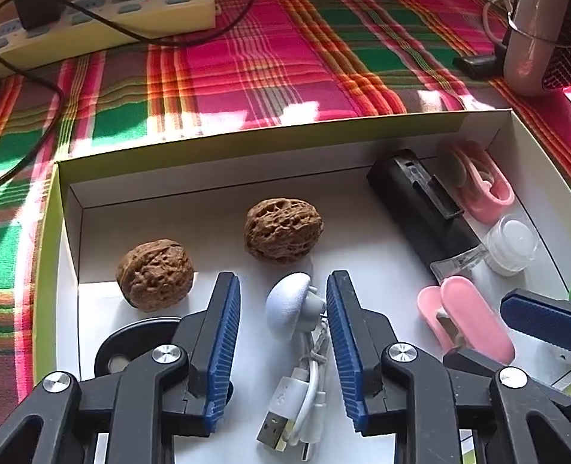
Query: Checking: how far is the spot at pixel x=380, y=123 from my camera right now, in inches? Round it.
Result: 6 in
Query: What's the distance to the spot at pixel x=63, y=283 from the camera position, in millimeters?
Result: 127 mm
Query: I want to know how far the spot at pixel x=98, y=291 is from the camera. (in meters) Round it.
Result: 0.14 m
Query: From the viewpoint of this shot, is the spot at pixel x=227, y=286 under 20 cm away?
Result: yes
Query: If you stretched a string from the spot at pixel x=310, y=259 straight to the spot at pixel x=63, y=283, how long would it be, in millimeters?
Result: 104 mm
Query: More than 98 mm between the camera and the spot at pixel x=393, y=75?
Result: yes
